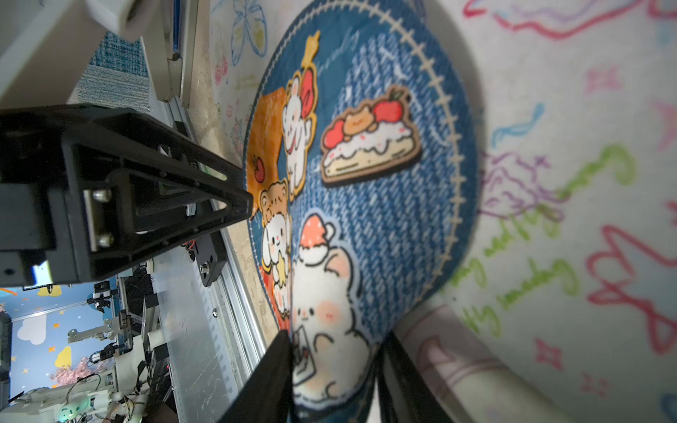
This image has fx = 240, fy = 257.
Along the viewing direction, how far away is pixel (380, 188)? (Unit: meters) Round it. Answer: 0.07 m.
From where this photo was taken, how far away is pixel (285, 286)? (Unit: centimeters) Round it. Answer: 15 cm.
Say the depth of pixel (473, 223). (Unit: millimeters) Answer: 74 mm.
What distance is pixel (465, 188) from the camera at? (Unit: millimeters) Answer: 69 mm.
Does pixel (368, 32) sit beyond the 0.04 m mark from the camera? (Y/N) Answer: Y.
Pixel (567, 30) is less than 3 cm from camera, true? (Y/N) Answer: N.
